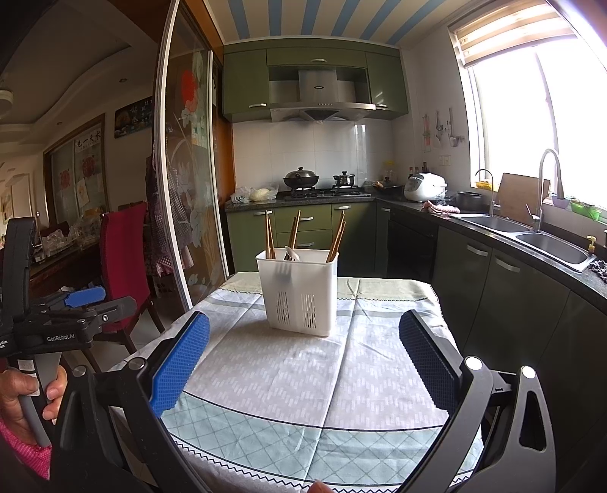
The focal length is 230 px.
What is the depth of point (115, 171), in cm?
207.4
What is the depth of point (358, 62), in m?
1.63
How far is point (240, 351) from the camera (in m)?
0.40
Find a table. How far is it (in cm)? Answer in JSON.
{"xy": [288, 379], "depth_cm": 33.4}
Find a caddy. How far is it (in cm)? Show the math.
Position in the image: (300, 292)
Opposite edges: (257, 268), (336, 275)
Apparent size = √((336 - 257)² + (275 - 268)²) = 79 px
Physical size ≈ 14.3 cm
Depth = focal length · physical size / apparent size = 230 · 14.3 / 79 = 41.6 cm
